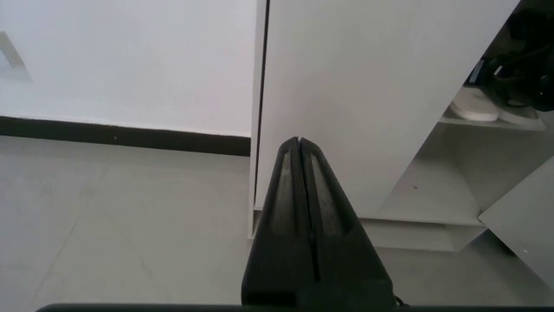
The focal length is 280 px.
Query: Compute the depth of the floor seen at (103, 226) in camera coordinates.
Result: Approximately 68.9 cm.
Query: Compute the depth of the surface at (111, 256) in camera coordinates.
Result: Approximately 64.6 cm.
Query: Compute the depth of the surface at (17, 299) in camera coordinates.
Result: Approximately 57.9 cm.
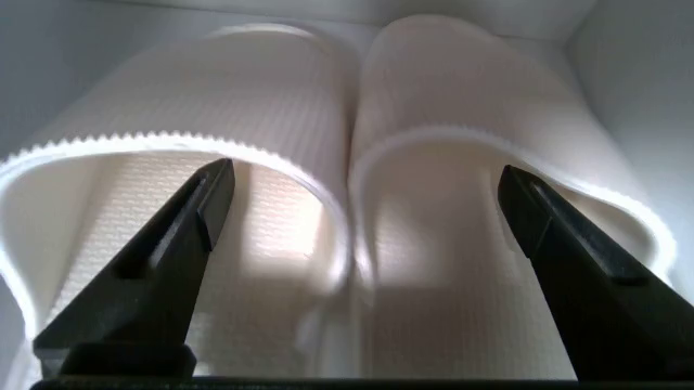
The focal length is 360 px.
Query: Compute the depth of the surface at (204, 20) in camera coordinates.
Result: Approximately 19.1 cm.
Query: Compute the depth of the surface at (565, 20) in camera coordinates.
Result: Approximately 16.9 cm.
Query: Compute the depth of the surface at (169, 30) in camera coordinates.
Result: Approximately 19.1 cm.
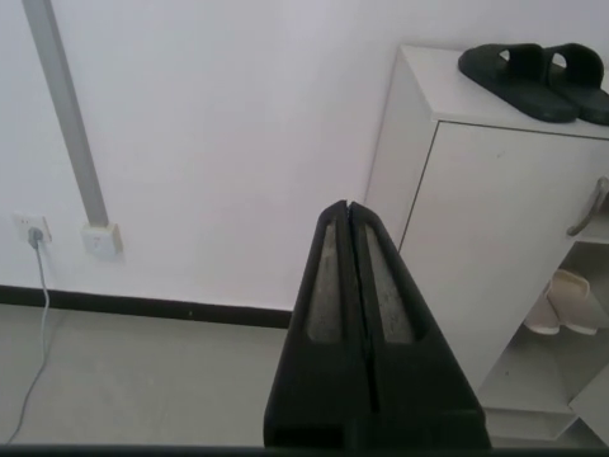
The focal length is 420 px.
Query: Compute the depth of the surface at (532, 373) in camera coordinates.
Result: Approximately 104.7 cm.
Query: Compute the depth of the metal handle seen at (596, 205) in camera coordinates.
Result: Approximately 57.3 cm.
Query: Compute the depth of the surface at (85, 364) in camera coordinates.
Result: Approximately 108.5 cm.
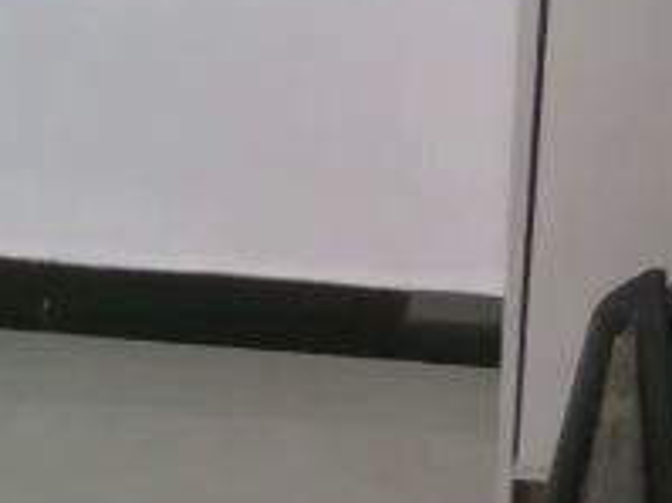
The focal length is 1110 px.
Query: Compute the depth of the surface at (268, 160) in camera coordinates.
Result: Approximately 96.5 cm.
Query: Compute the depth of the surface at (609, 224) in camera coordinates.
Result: Approximately 60.2 cm.
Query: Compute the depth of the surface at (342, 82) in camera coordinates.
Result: Approximately 91.6 cm.
